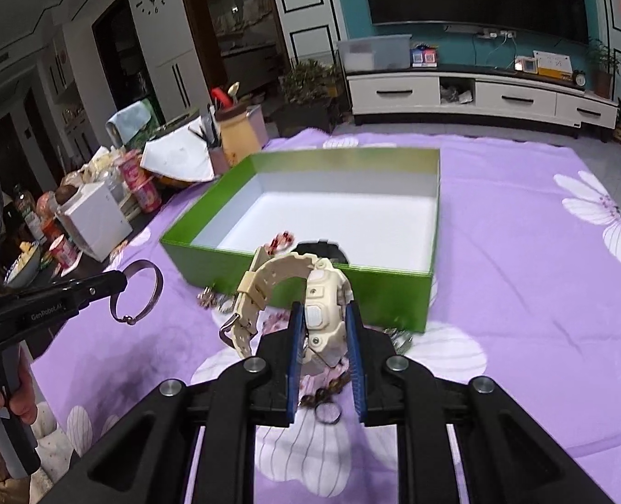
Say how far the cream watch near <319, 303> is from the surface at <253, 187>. 35.0cm
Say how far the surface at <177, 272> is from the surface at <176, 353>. 13.0cm
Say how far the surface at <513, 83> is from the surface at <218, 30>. 393.0cm
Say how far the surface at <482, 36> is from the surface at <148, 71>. 324.4cm
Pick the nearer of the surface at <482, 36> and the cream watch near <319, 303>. the cream watch near <319, 303>
